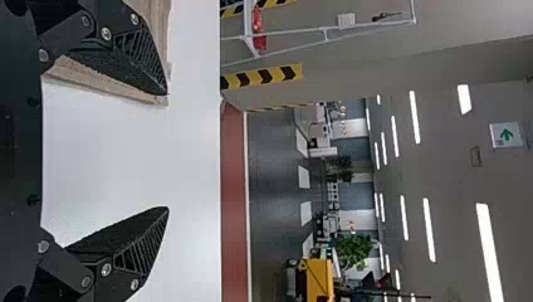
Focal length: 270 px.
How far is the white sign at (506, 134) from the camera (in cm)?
248.6
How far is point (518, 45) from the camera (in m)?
1.84
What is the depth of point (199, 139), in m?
0.48
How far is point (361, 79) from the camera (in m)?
2.28
